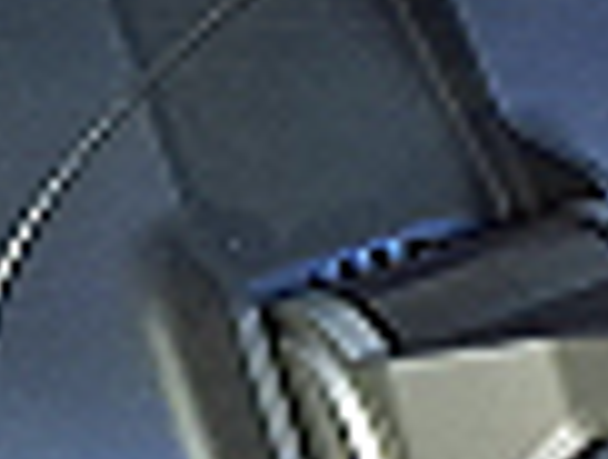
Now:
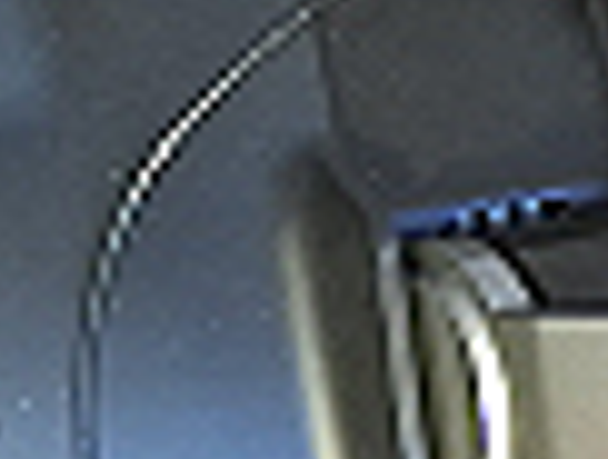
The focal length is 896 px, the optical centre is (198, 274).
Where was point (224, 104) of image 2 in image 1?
[66, 196]
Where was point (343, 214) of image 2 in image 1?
[203, 288]
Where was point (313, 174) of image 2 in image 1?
[169, 252]
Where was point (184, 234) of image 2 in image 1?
[48, 333]
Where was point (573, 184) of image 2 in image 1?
[429, 221]
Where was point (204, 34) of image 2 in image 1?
[40, 131]
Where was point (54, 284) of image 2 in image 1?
out of view
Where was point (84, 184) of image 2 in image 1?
out of view
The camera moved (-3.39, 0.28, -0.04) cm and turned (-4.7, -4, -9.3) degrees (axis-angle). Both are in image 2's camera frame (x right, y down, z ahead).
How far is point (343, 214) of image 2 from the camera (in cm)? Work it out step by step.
Same point in image 1: (203, 288)
Lens distortion: small
With the camera's turn undone = (203, 288) rotated by (4.7, 4, 9.3) degrees = (269, 220)
Disparity in x = 269 − 343 = -74 px
Pixels from centre = 269 − 198 = 71 px
Depth = (focal length × move right − pixels from centre × move ahead) / disparity = (896 × (-3.39) − 71 × (-0.04)) / (-74) = (-3037.44 − (-2.84)) / (-74) = -3034.6 / (-74) = 41.0 cm
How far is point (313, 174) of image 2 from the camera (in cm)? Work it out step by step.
Same point in image 1: (169, 252)
Lens distortion: small
With the camera's turn undone = (169, 252) rotated by (4.7, 4, 9.3) degrees = (241, 179)
Disparity in x = 241 − 313 = -72 px
Pixels from centre = 241 − 198 = 43 px
Depth = (focal length × move right − pixels from centre × move ahead) / disparity = (896 × (-3.39) − 43 × (-0.04)) / (-72) = (-3037.44 − (-1.72)) / (-72) = -3035.72 / (-72) = 42.2 cm
